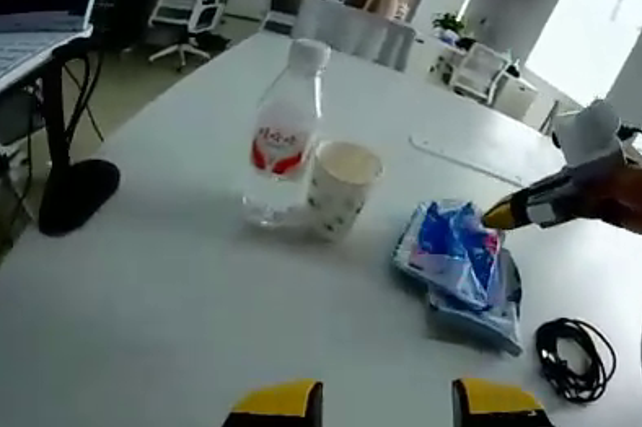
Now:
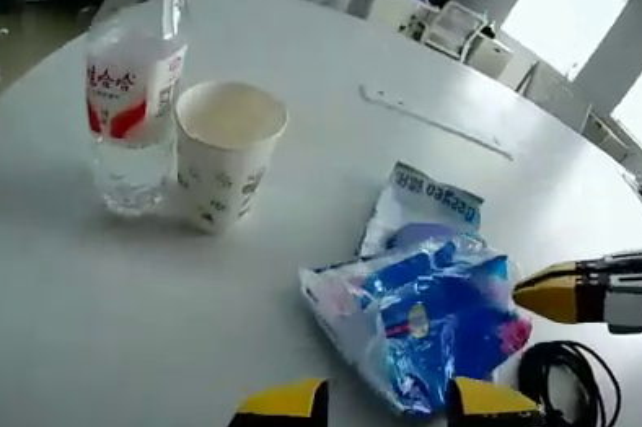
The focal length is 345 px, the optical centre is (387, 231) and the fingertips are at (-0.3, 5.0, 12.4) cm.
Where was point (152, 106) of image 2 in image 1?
[304, 156]
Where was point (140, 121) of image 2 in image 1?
[296, 164]
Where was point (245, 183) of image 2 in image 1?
[358, 206]
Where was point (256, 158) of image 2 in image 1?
[369, 191]
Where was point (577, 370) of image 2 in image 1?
[581, 342]
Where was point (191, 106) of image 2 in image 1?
[320, 156]
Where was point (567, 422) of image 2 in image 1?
[576, 374]
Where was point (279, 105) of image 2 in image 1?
[374, 156]
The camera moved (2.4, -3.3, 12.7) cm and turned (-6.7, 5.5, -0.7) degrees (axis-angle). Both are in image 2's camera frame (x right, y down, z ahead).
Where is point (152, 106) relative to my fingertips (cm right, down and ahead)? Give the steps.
In image 1: (304, 156)
Lens distortion: too large to triangulate
Depth ≈ 13.7 cm
Right of the camera ≈ -12.0 cm
Down from the camera ≈ -6.4 cm
From the fingertips = (right, down, depth) − fingertips = (-12.0, -6.4, 13.7) − (-0.3, 5.0, 12.4) = (-11.7, -11.4, 1.3) cm
Between the fingers? no
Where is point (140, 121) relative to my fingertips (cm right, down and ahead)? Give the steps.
In image 1: (296, 164)
Lens distortion: too large to triangulate
Depth ≈ 13.7 cm
Right of the camera ≈ -12.7 cm
Down from the camera ≈ -5.7 cm
From the fingertips = (right, down, depth) − fingertips = (-12.7, -5.7, 13.7) − (-0.3, 5.0, 12.4) = (-12.4, -10.7, 1.3) cm
Between the fingers? no
